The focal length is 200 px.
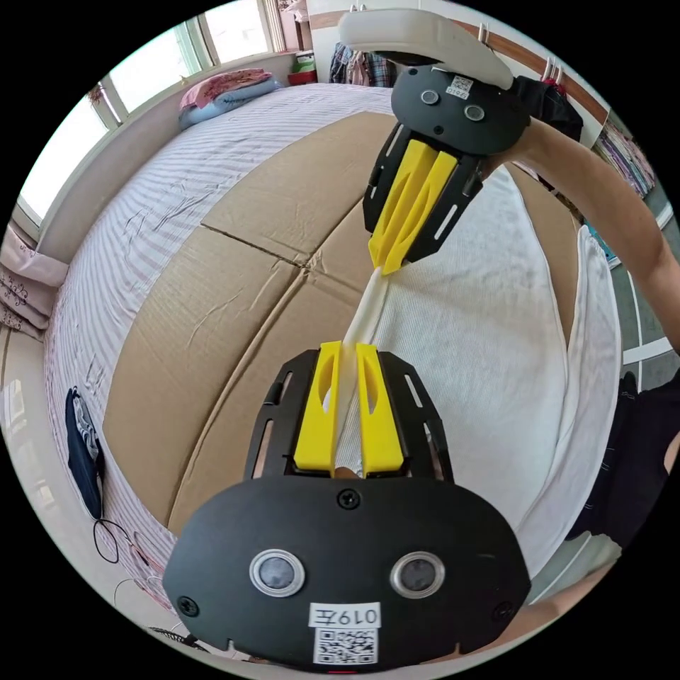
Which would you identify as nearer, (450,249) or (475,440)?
(475,440)

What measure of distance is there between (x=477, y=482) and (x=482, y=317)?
0.23m

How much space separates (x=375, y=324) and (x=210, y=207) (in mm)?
468

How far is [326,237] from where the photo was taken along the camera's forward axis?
285 mm

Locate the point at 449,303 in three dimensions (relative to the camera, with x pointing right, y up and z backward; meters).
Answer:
(0.145, 0.055, -0.246)

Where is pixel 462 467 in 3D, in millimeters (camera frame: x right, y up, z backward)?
(155, -158, -201)

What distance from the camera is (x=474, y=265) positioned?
10.14 inches

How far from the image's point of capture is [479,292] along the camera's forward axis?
24.8 cm

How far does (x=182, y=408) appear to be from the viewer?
0.793 ft

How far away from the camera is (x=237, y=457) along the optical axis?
22.4 cm

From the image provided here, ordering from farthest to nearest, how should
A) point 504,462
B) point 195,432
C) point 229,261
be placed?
1. point 229,261
2. point 195,432
3. point 504,462

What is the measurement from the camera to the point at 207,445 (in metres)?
0.23

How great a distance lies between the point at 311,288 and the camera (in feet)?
0.88

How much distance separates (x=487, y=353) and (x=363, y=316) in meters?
0.18

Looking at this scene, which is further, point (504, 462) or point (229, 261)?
point (229, 261)

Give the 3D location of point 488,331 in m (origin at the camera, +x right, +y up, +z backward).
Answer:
(0.203, 0.017, -0.235)

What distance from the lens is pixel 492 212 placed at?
0.939 feet

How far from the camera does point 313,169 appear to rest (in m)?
0.33

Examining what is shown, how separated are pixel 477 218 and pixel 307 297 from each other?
347mm

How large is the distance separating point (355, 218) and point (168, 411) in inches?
17.39

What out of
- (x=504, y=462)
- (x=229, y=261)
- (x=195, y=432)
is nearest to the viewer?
(x=504, y=462)

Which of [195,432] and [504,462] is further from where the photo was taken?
[195,432]

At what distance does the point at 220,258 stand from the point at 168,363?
0.20 m
